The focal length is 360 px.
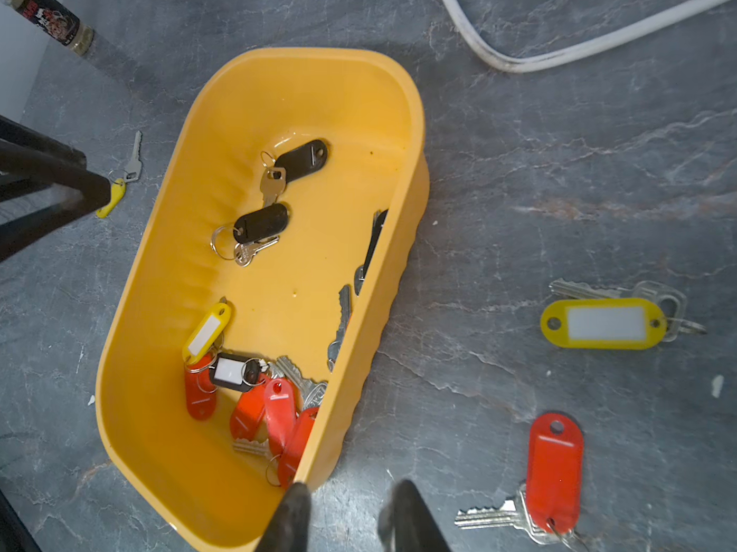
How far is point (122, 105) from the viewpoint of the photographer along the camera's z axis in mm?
383

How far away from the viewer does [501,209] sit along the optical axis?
20.3 centimetres

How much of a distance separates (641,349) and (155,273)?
27.3cm

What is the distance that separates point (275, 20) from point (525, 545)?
38.6cm

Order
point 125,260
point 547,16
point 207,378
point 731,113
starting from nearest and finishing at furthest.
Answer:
point 731,113
point 547,16
point 207,378
point 125,260

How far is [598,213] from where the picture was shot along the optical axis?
18.4cm

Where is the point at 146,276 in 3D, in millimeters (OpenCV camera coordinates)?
(-145, 0, 224)

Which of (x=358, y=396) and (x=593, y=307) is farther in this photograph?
(x=358, y=396)

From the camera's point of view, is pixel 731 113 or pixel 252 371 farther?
pixel 252 371

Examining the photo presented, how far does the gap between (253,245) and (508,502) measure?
217 millimetres

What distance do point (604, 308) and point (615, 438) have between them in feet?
0.181

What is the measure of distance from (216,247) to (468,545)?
234 mm

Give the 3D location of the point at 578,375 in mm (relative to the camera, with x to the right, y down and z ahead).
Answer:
(100, 45, 174)

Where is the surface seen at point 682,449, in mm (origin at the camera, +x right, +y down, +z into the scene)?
(133, 69, 155)

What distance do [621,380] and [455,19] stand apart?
0.698ft

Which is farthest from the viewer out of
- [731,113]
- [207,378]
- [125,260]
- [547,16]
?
[125,260]

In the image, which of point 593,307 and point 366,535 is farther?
point 366,535

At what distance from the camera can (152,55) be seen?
0.378 m

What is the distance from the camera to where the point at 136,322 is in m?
0.223

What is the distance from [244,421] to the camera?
235 millimetres

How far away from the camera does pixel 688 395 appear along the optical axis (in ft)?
0.517

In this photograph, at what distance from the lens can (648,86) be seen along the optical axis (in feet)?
0.616

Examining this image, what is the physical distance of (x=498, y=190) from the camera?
0.206 meters
